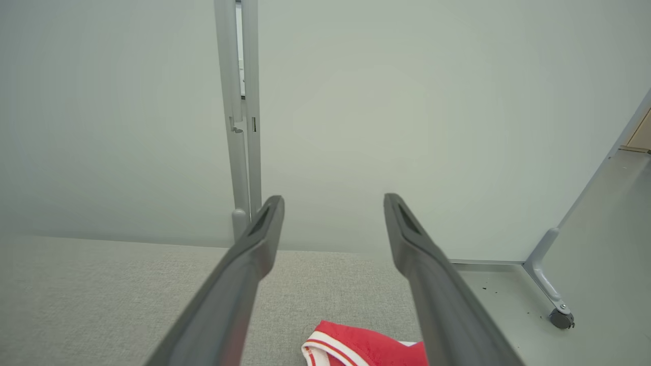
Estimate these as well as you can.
the camera and the spot at (108, 117) more than 97 cm apart?
No.
Could you estimate how much farther the spot at (453, 63) is from the camera than the spot at (68, 307) in centimetres? Number only.
15.7
What's the distance to the spot at (177, 267) from the camera position in centimetres? Number only.
36.5
Give me the depth of the spot at (122, 90). (Unit: centimetres) Number only.
42.5
Compute the depth of the spot at (128, 82) in camera coordinates. (Unit: centimetres) Number only.
42.0
